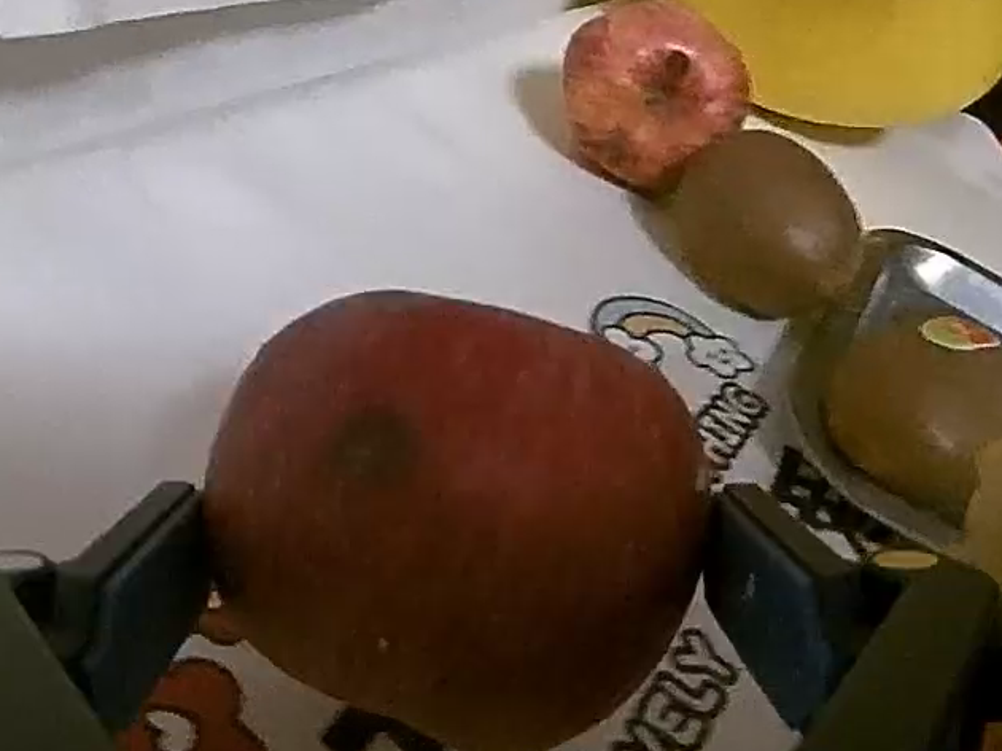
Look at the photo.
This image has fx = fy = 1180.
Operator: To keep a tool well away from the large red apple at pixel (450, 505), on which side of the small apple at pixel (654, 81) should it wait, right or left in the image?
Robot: Right.
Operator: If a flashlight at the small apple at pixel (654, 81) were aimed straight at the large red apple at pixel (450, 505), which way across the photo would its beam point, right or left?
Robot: Left.
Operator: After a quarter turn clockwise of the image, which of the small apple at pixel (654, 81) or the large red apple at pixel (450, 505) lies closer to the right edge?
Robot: The small apple.
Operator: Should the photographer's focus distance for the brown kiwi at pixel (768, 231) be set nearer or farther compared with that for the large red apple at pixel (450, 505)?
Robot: Farther.
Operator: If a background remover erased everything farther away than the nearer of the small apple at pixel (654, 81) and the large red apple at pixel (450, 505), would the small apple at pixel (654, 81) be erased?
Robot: Yes.
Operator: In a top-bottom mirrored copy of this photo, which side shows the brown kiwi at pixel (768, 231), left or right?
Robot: Right.
